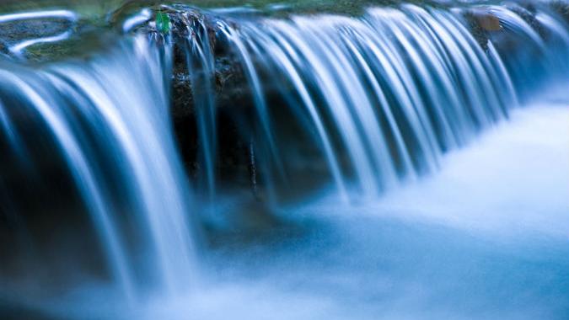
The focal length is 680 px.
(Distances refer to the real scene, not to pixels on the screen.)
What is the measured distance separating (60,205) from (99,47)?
98 centimetres

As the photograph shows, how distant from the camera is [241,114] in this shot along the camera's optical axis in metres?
3.92

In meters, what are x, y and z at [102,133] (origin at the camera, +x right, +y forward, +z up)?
(-0.85, 3.17, 0.12)

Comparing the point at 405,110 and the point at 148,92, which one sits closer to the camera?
the point at 148,92

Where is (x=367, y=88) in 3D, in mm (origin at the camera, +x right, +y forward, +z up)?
(553, 4488, 472)

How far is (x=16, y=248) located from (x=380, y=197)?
2125 millimetres

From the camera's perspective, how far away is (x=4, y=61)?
3.26m

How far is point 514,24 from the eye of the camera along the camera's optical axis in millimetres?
6430

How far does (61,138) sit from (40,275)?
63 cm

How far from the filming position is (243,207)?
3.91 m

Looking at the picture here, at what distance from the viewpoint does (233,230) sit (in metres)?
3.72

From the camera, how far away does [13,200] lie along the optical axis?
2969mm

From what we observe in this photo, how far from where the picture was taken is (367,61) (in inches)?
182

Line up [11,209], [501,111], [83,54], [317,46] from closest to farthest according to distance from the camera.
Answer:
[11,209] < [83,54] < [317,46] < [501,111]

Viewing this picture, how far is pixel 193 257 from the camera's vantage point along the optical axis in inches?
131

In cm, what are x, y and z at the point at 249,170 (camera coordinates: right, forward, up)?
(-21, 402, -6)

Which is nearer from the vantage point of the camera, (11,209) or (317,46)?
(11,209)

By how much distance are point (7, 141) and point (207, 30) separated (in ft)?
4.35

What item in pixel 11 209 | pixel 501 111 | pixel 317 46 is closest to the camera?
pixel 11 209

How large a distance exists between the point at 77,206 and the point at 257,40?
5.14ft

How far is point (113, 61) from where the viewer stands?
11.5 feet

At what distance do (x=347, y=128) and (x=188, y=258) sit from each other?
56.3 inches

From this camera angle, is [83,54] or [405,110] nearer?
[83,54]
